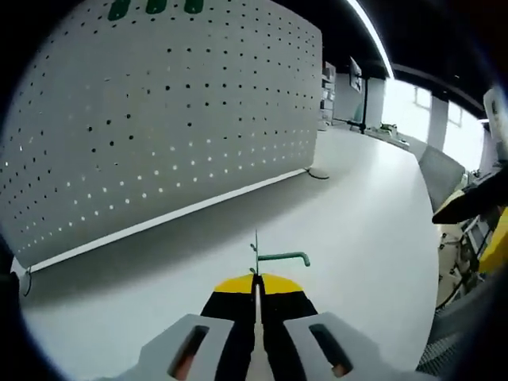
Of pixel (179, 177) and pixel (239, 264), pixel (179, 177) is higher.
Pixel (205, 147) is 0.093 metres above the work surface.
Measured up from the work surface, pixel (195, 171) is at 0.062 metres.
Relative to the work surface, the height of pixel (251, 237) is 0.000 metres.
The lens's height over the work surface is 0.152 metres.
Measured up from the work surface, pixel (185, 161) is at 0.080 metres.
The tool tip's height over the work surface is 0.044 metres.
